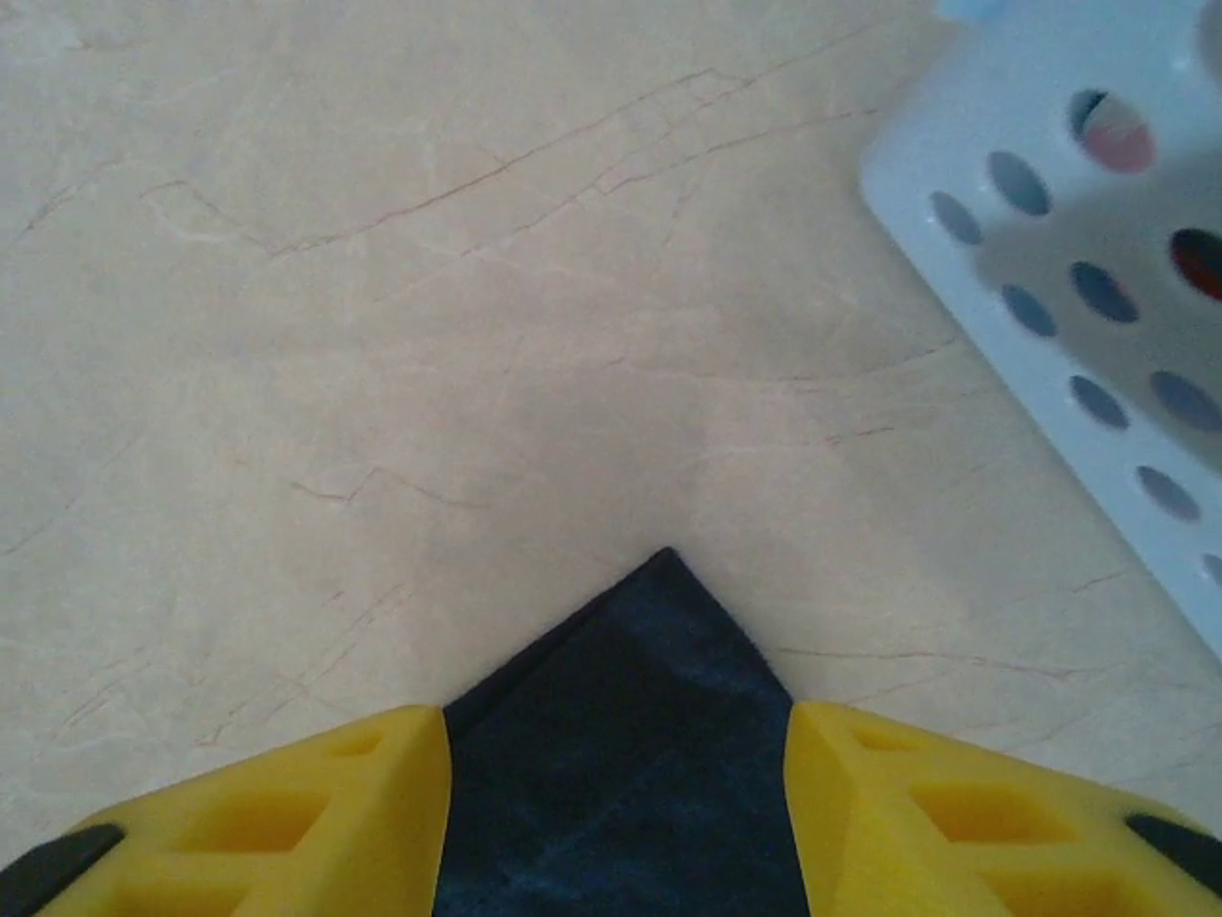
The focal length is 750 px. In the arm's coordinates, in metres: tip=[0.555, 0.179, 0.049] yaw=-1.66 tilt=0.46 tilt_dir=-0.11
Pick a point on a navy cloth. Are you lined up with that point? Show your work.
Navy cloth: pixel (617, 753)
Where the gripper would land: (611, 682)
Gap right in the image ≈ 0.000 m
Gap up in the image ≈ -0.011 m
Image right, in the arm's axes = (cos(yaw), sin(yaw)) = (cos(-1.66), sin(-1.66)) = (-0.089, -0.996)
Image up, in the arm's axes = (-sin(yaw), cos(yaw)) = (0.996, -0.089)
Move = gap right × image right + gap up × image up = 0.000 × (-0.089, -0.996) + (-0.011) × (0.996, -0.089) = (-0.011, 0.001) m
New position = tip + move = (0.555, 0.179) + (-0.011, 0.001) = (0.544, 0.180) m
Distance to move = √((-0.011)² + 0.001²) = 0.011 m
Lined up (within 0.02 m)? 0.011 < 0.02, so yes
